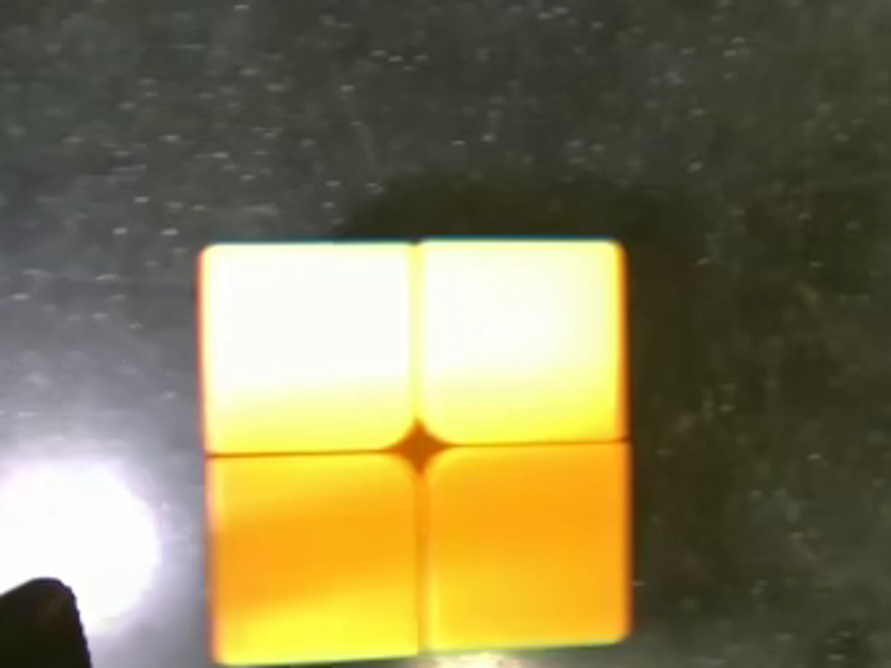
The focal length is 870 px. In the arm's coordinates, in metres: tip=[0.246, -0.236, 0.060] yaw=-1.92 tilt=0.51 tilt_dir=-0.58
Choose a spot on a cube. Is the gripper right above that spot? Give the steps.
Cube: pixel (416, 448)
Spot straight below the gripper: (494, 590)
Gap right in the image ≈ -0.009 m
Gap up in the image ≈ 0.017 m
Image right, in the arm's axes = (cos(yaw), sin(yaw)) = (cos(-1.92), sin(-1.92)) = (-0.342, -0.940)
Image up, in the arm's axes = (-sin(yaw), cos(yaw)) = (0.940, -0.342)
Move = gap right · image right + gap up · image up = -0.009 · (-0.342, -0.940) + 0.017 · (0.940, -0.342) = (0.019, 0.003) m
New position = tip + move = (0.246, -0.236) + (0.019, 0.003) = (0.265, -0.233) m
Distance to move = √(0.019² + 0.003²) = 0.019 m
Lined up (within 0.02 m)? 0.019 < 0.02, so yes
